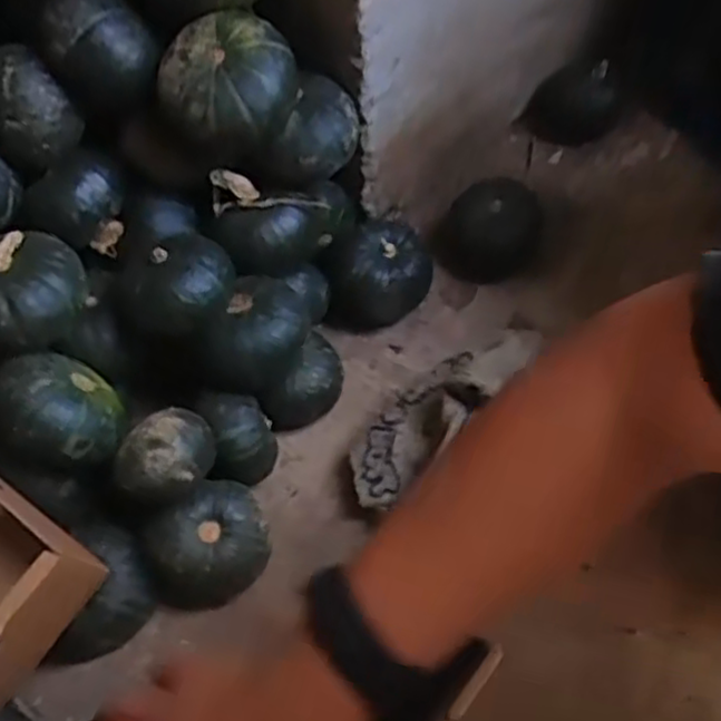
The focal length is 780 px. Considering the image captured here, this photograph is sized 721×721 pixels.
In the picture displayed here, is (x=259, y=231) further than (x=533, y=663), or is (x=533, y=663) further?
(x=259, y=231)

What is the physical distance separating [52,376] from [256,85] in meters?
0.227

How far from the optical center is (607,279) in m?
0.689

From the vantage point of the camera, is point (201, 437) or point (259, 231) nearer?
point (201, 437)

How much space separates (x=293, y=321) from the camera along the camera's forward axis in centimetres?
56.2

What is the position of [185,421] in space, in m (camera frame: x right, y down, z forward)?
(-0.116, 0.041, 0.525)

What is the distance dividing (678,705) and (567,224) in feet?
1.305

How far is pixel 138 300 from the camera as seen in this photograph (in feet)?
1.719

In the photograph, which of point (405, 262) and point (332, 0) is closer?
point (332, 0)

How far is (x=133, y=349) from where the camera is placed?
0.556m

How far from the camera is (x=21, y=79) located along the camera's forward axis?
535 mm

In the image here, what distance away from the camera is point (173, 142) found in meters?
0.569

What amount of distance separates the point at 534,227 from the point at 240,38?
0.294 metres

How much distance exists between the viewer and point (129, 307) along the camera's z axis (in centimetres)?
53.0

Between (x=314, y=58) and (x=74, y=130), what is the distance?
0.179 metres

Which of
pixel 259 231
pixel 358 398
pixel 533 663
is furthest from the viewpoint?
pixel 358 398

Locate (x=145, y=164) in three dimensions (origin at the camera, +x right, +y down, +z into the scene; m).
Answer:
(-0.156, -0.141, 0.587)

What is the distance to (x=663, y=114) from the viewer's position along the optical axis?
906 mm

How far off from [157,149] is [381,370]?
0.247 m

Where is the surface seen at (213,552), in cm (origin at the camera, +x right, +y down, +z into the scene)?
(-10.0, 13.1, 53.2)

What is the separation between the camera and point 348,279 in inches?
25.44

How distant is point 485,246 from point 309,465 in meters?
0.247

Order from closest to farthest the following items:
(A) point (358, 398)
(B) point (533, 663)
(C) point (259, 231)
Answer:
(B) point (533, 663) → (C) point (259, 231) → (A) point (358, 398)
